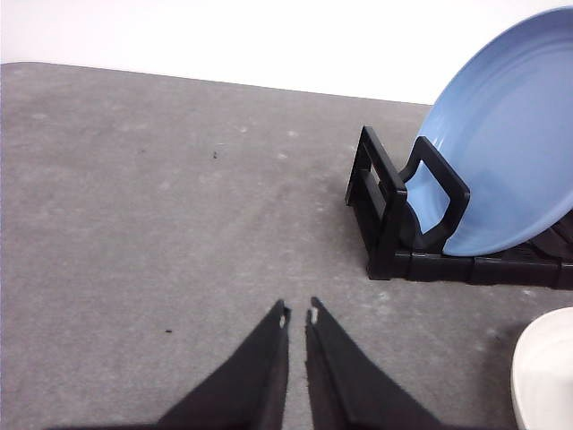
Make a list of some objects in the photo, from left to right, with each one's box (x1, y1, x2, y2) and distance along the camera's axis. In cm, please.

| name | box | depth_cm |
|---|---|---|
| black dish rack | [346, 126, 573, 289] | 34.7 |
| blue plate | [407, 7, 573, 256] | 34.5 |
| white bowl | [511, 307, 573, 430] | 24.5 |

